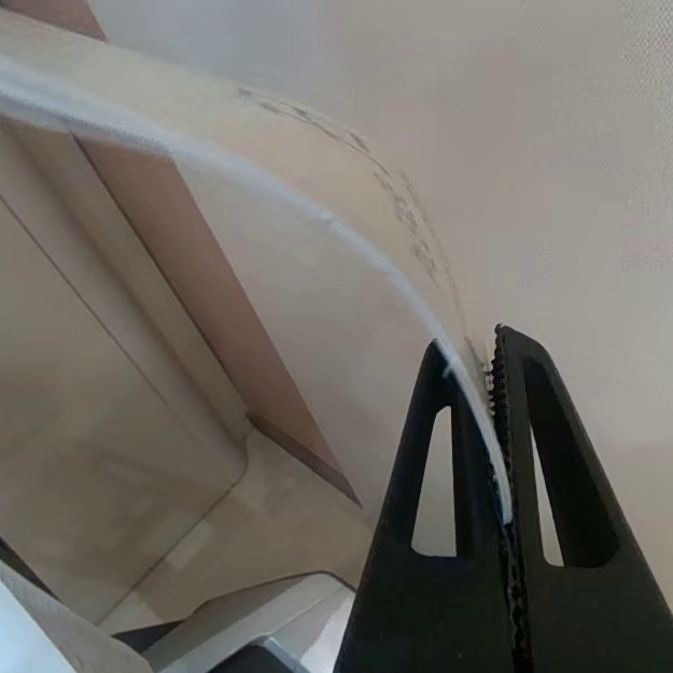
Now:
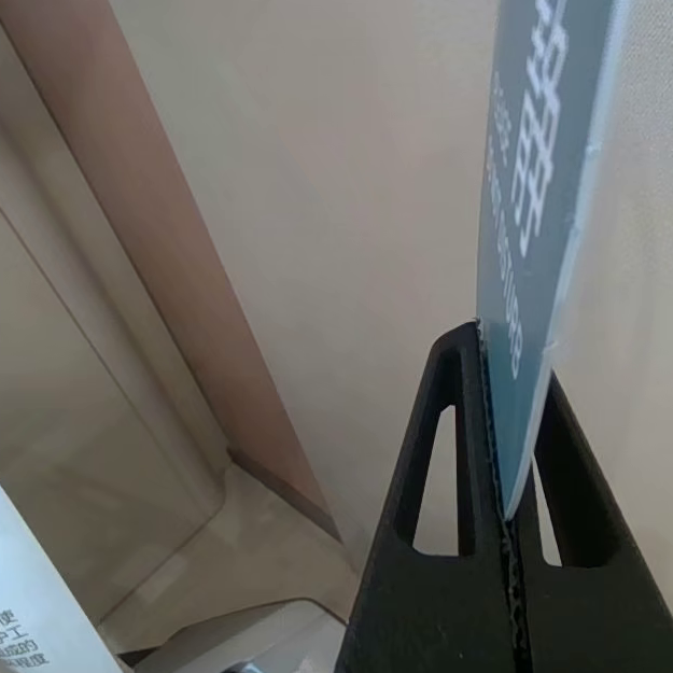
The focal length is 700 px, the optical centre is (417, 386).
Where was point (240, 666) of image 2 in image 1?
[261, 639]
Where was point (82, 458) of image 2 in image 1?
[102, 433]
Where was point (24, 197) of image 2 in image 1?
[22, 175]
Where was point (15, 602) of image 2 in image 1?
out of view
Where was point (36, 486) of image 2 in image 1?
[58, 462]
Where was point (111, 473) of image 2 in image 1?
[132, 446]
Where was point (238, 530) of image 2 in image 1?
[261, 496]
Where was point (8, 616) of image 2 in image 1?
out of view
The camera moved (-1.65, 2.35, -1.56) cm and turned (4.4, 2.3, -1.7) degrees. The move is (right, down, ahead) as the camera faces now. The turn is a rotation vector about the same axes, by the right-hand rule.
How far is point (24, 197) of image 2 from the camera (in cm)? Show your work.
Match in image 1: (22, 175)
Lens distortion: small
Corrected for the turn = (22, 175) rotated by (-4.4, -2.3, 1.7) degrees = (-1, 216)
Shift in x = -1 - 24 = -25 px
Pixels from centre = -1 - 417 = -418 px
Depth = (focal length * move right - pixels from centre * move ahead) / shift = (700 * (-1.65) - (-418) * (-1.56)) / (-25) = (-1155 - 652.08) / (-25) = -1807.08 / (-25) = 72.3 cm
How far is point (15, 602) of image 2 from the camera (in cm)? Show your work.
Match in image 1: out of view, so can't triangulate
Depth by eye ~ 20.6 cm
